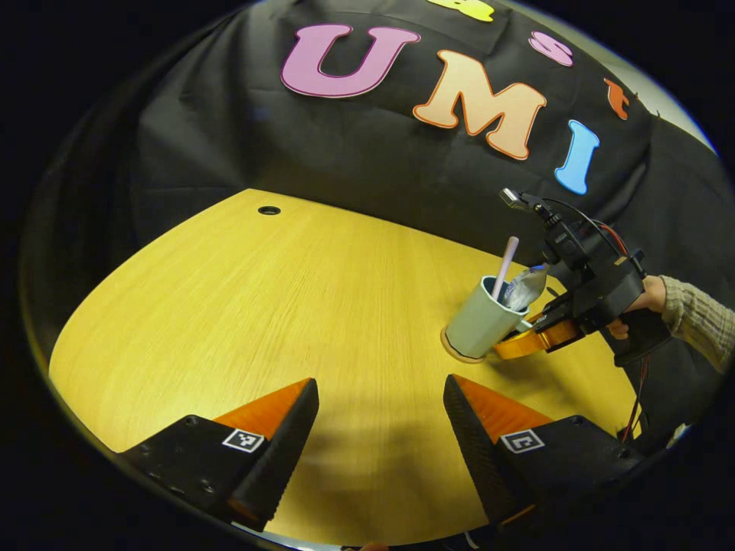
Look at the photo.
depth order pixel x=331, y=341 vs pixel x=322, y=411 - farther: pixel x=331, y=341
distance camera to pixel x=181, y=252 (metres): 0.338
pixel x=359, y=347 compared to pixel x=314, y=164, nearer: pixel x=359, y=347
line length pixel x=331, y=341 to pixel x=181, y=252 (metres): 0.320
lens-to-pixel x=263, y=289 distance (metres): 0.332
